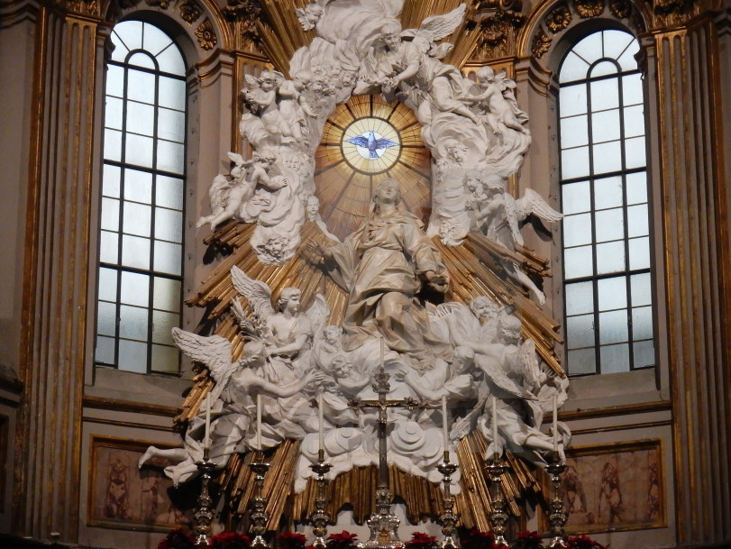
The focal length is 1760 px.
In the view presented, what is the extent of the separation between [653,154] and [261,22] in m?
4.70

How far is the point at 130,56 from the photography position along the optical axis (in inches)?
789

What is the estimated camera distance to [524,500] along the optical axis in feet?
59.7

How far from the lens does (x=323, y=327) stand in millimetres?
18239

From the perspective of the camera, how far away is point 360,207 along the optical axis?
64.7ft

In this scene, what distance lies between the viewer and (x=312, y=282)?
18850mm

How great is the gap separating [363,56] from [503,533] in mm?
5851

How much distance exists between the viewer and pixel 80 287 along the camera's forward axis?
60.4 feet

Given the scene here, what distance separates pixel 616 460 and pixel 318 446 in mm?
3439

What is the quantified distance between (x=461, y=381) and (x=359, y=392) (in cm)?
104

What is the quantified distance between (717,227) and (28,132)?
7319mm

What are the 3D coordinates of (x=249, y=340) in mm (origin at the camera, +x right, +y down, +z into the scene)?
(-1213, 687, 18416)

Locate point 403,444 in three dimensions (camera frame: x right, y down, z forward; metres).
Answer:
(0.38, 1.72, 17.79)

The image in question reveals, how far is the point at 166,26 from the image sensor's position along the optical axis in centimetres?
2029

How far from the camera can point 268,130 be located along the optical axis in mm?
19214

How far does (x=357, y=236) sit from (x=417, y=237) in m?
0.66

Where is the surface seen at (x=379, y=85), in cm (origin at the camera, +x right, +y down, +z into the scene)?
(15, -210, 1949)

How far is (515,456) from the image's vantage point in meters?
18.0
